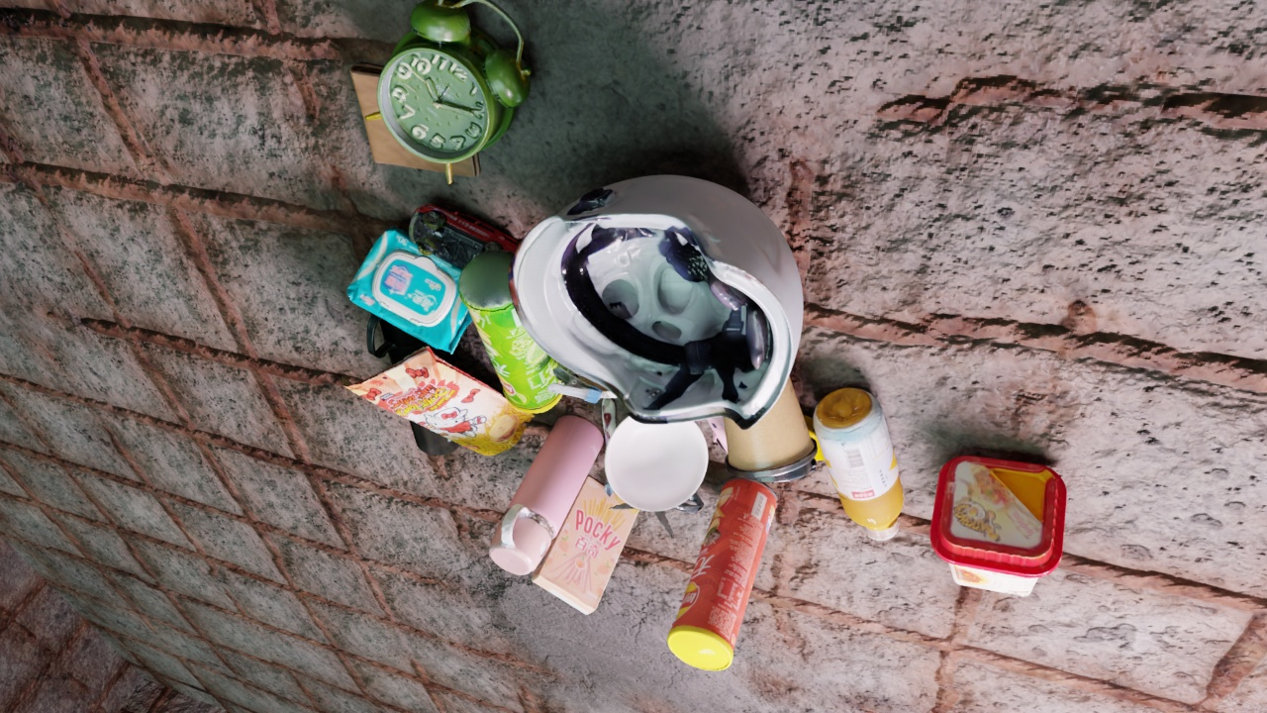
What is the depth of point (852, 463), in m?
0.896
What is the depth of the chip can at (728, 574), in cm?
101.4
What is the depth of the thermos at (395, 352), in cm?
109.2
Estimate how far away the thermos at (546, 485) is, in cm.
105.6
